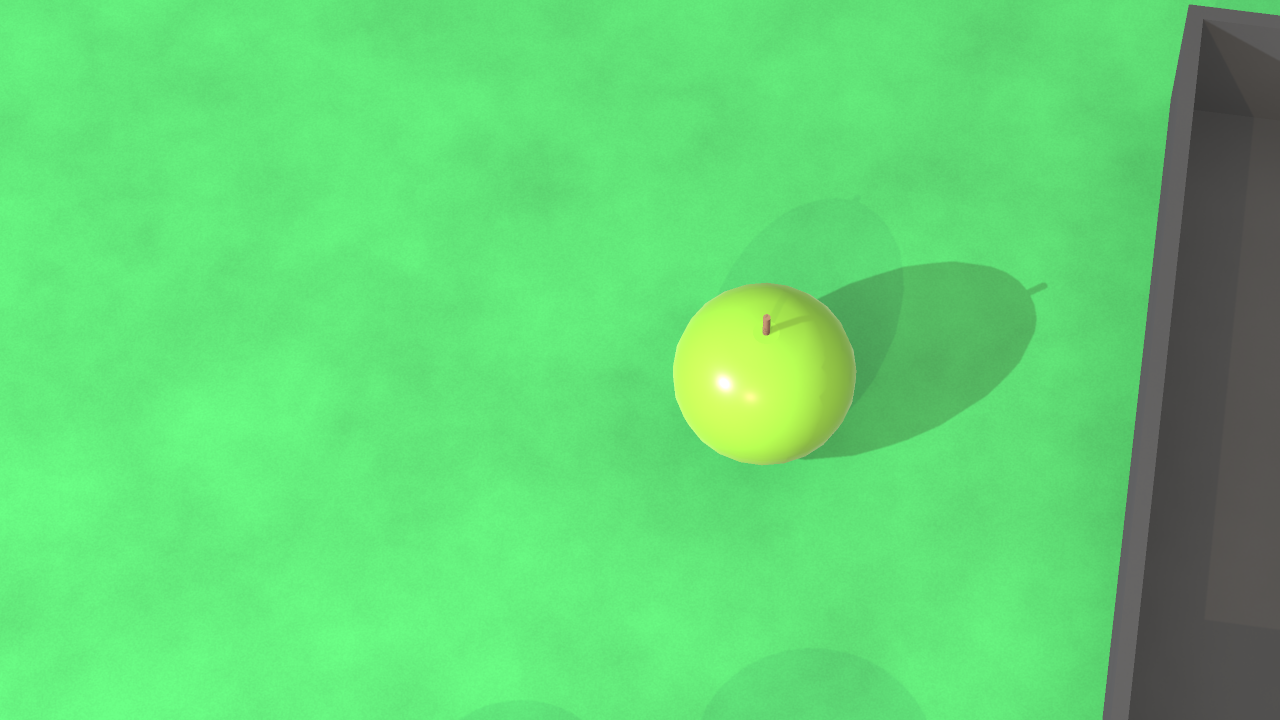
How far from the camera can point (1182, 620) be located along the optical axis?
1.438 m

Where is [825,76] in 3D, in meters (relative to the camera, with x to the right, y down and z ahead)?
(0.067, -0.103, 1.549)

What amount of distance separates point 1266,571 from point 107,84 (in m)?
0.451

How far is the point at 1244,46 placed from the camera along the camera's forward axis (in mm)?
1498

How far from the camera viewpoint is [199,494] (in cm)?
146.7

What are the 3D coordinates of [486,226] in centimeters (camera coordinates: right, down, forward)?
(-5.5, -4.7, 151.9)

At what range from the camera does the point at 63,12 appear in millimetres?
1564

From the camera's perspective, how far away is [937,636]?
143.9 cm

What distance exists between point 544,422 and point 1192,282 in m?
0.234

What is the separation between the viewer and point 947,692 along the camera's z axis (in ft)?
4.689

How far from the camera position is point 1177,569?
144.8 centimetres

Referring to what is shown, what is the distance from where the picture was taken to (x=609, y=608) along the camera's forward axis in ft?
4.741

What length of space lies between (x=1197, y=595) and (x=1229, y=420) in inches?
2.71

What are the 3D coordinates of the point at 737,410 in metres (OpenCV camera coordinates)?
(0.033, 0.017, 1.429)

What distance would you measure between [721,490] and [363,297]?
0.482ft

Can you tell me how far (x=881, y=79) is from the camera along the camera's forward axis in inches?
60.94

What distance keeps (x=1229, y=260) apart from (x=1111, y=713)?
0.217 metres

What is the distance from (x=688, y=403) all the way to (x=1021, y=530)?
123 millimetres

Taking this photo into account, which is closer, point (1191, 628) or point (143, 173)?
point (1191, 628)
